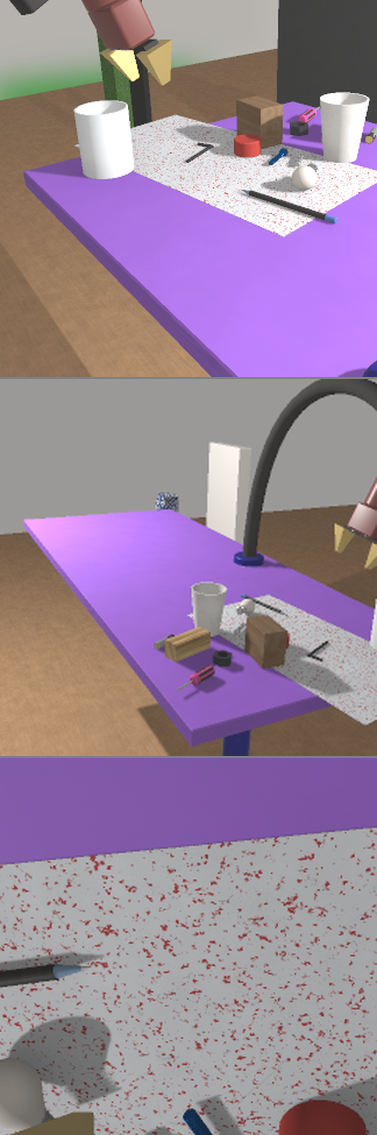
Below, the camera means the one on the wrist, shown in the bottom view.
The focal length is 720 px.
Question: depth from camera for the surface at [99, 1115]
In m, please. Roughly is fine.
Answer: 0.41 metres.

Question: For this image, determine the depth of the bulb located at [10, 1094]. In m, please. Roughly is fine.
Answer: 0.37 metres.

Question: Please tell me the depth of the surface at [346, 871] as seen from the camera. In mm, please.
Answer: 297 millimetres.

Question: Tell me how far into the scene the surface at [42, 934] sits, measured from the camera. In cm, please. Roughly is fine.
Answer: 34 centimetres.

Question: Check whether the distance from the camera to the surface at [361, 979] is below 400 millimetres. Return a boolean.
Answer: True

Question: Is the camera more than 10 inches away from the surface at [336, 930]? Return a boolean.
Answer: True

